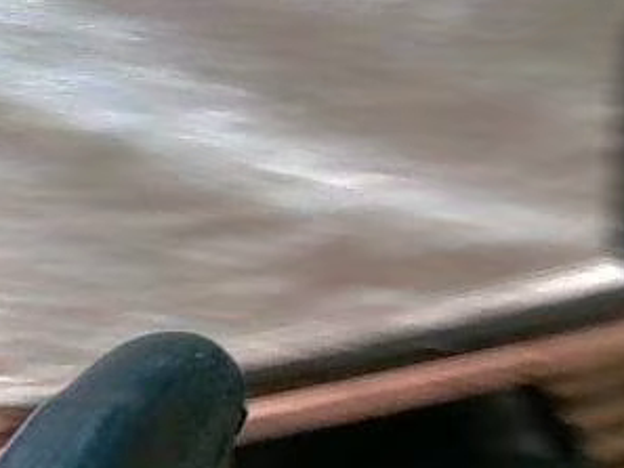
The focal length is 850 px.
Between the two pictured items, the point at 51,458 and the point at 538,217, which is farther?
the point at 538,217

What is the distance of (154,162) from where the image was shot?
0.382 m

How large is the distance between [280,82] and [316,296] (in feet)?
0.337

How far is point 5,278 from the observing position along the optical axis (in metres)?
0.408

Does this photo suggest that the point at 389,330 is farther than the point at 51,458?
Yes

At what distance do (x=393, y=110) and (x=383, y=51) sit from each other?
0.087 ft

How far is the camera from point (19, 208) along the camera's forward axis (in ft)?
1.297

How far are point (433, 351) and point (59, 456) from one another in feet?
1.263

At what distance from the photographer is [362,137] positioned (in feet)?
1.269

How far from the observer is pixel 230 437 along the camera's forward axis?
101 millimetres

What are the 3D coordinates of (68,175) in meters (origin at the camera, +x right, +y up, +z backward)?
(-0.103, 0.024, -0.387)

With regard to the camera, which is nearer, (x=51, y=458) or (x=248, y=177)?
(x=51, y=458)

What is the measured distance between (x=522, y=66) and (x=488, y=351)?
15.3 centimetres

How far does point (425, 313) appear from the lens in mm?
422

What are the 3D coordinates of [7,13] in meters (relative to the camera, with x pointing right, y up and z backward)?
(-0.119, 0.087, -0.366)

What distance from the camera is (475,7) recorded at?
367 millimetres

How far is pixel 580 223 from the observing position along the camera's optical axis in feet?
1.373

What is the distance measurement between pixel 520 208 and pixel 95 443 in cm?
36.0

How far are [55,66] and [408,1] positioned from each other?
147mm

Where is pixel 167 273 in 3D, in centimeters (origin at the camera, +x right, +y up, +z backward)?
(-6.5, -1.9, -40.1)

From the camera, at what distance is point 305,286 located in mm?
408
